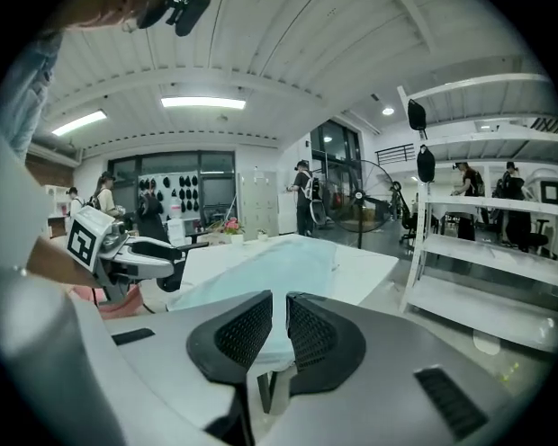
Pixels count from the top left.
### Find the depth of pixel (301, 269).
43.1 cm

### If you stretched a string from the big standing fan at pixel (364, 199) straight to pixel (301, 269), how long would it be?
123.3 cm

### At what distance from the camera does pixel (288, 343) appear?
16.6 cm

